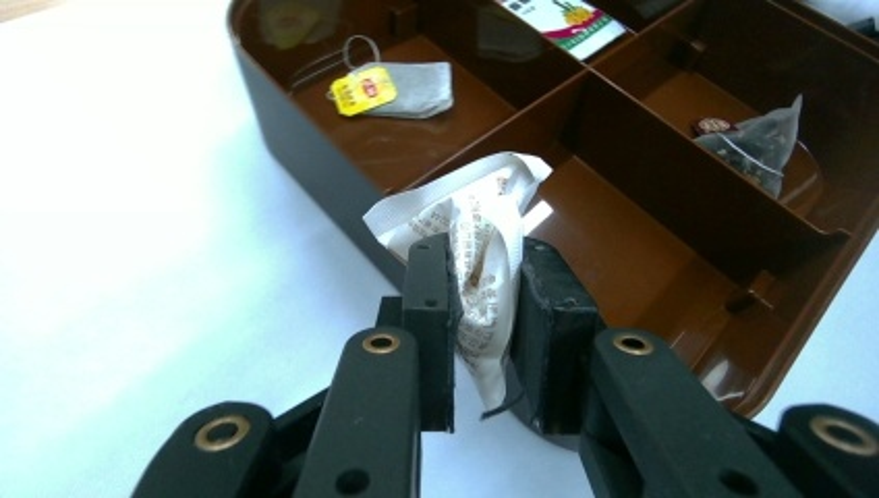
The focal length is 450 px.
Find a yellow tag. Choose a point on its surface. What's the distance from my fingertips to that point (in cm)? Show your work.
Where the fingertips would meet: pixel (478, 279), depth ≈ 11.4 cm
Yellow tag: pixel (363, 90), depth ≈ 24.4 cm
Forward = object depth - fingertip depth = 24.4 - 11.4 = 13.0 cm
Right of the fingertips ≈ -5.1 cm
Down from the fingertips ≈ -9.4 cm
Distance = √(forward² + right² + down²) = √(13.0² + (-5.1)² + (-9.4)²) = 16.8 cm
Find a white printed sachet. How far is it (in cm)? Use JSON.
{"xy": [471, 204], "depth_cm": 10.8}
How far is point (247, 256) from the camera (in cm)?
20.4
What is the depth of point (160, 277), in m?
0.20
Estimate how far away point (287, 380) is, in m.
0.18
